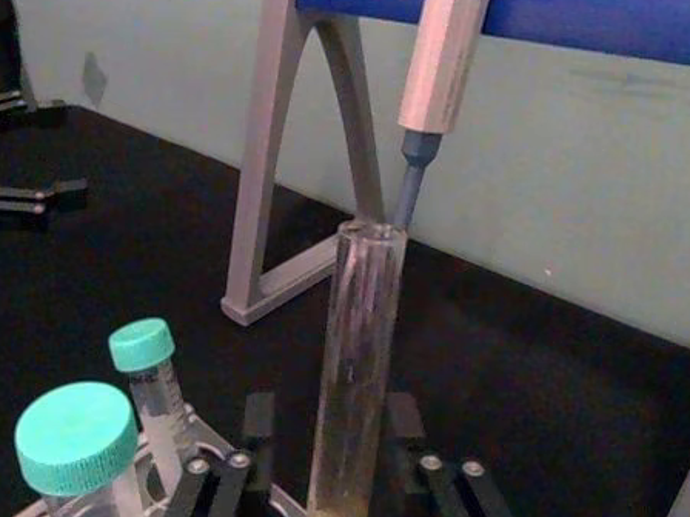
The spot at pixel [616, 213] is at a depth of 40.6 cm.
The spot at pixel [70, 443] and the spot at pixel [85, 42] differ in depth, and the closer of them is the spot at pixel [70, 443].
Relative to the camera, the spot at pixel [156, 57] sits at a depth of 66.9 cm.
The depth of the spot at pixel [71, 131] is 73.1 cm.
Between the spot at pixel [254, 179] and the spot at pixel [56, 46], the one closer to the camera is the spot at pixel [254, 179].
